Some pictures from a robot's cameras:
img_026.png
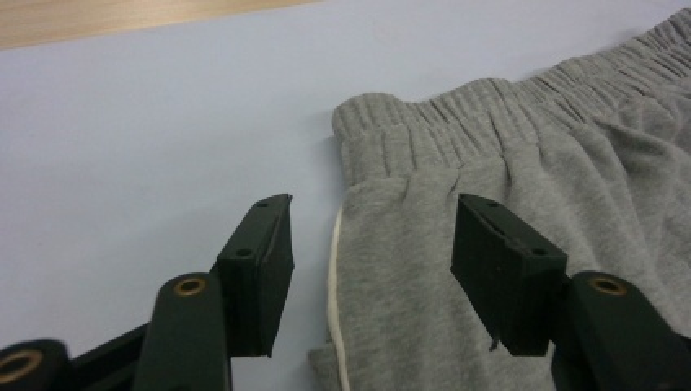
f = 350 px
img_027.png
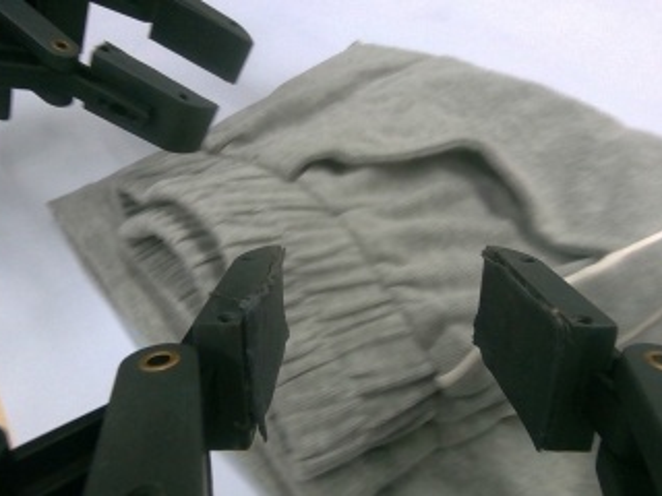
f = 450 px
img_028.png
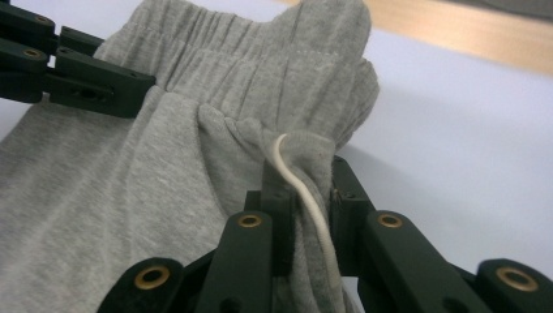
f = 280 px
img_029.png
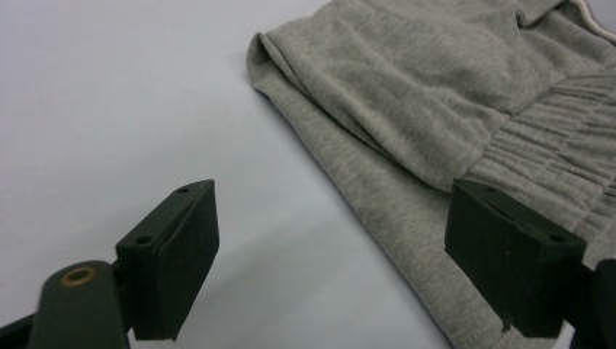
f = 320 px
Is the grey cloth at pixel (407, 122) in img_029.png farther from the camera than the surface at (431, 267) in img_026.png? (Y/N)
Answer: Y.
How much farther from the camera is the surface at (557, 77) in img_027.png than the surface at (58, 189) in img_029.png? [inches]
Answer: 4.9 inches.
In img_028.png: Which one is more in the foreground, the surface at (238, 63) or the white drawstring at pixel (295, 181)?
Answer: The white drawstring at pixel (295, 181).
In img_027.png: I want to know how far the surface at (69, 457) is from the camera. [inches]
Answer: 2.4 inches.
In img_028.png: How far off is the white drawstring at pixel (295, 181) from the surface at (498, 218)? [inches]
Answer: 4.2 inches.
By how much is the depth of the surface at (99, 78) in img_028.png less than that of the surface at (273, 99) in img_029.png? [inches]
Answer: 2.5 inches.
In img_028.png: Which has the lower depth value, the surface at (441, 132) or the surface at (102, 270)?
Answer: The surface at (102, 270).
